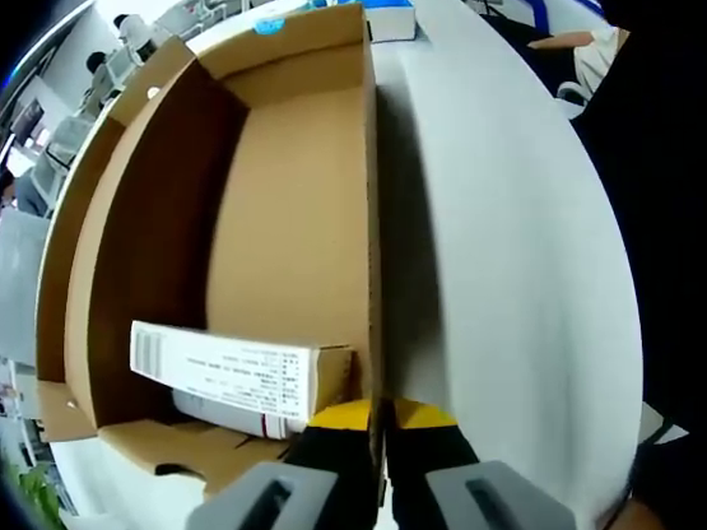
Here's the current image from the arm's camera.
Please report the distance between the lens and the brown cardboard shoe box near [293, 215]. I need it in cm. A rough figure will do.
18
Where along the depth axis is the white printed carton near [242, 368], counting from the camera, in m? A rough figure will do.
0.09
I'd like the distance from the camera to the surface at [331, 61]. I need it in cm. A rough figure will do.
18
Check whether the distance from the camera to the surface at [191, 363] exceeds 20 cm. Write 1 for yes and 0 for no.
0
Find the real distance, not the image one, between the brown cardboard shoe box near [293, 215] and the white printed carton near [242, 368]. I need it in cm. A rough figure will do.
12
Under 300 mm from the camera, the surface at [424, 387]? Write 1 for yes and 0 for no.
1
